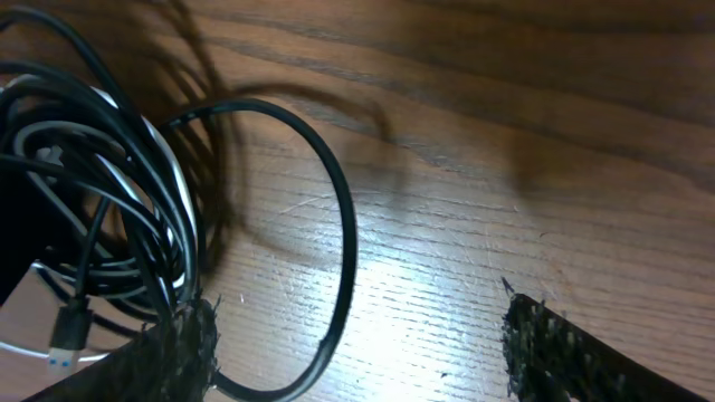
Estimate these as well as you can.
### What's the distance from my viewpoint to the surface at (325, 289)?
A. 4.0 inches B. 6.2 inches C. 9.7 inches
B

### What distance separates the surface at (74, 59) from the surface at (572, 98)?
A. 8.2 inches B. 4.8 inches C. 2.8 inches D. 1.6 inches
A

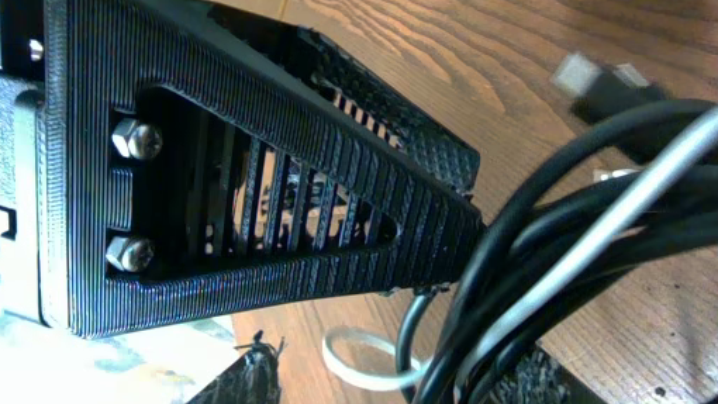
### What's the distance from my viewpoint to the surface at (407, 30)?
A. 10.2 inches B. 7.0 inches C. 14.8 inches
C

### What distance separates the surface at (183, 355) from the surface at (296, 196)?
A. 14.1 inches B. 39.3 inches C. 27.9 inches D. 19.9 inches
B

